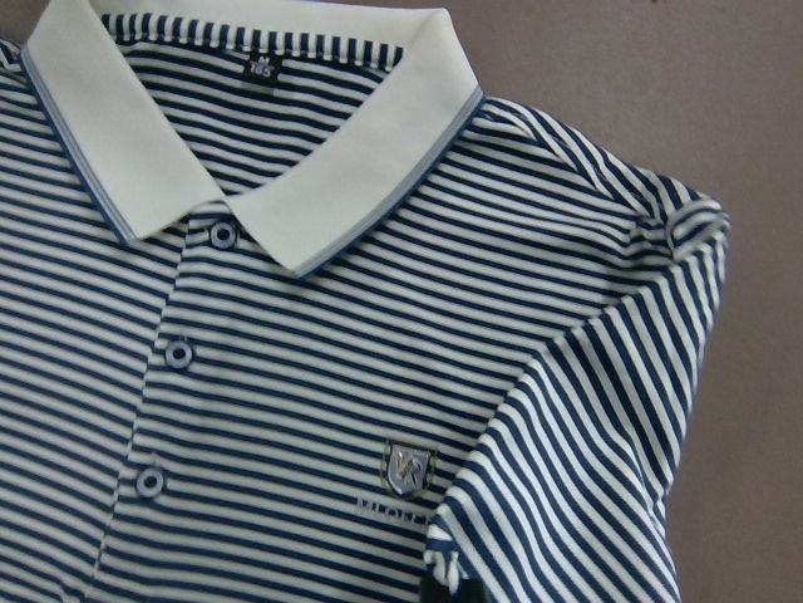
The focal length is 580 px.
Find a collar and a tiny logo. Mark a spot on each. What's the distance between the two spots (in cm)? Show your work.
Collar: at (143, 176), depth ≈ 23.6 cm
Tiny logo: at (408, 465), depth ≈ 22.5 cm
Offset in the image plane ≈ 15.7 cm
Depth offset = 23.6 − 22.5 = 1.1 cm
Total distance = √(offset in the image plane² + depth offset²) = √(15.7² + 1.1²) = 15.7 cm
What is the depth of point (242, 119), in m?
0.25
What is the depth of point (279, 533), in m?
0.22
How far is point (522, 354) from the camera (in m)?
0.23
